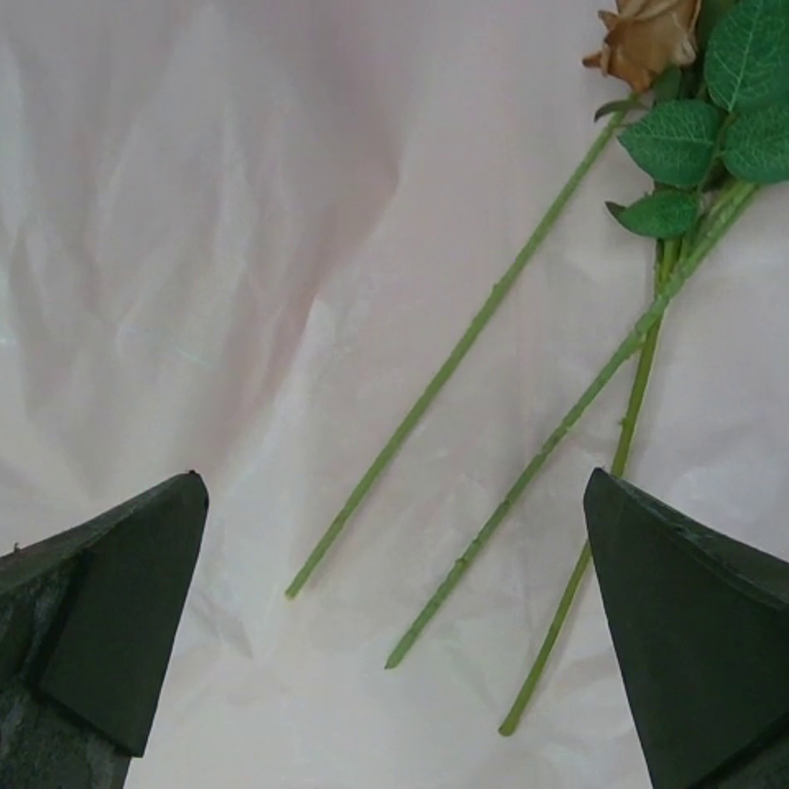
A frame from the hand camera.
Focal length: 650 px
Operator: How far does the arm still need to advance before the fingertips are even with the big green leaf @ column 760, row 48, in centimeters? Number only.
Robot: 17
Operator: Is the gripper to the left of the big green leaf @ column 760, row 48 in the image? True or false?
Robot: true
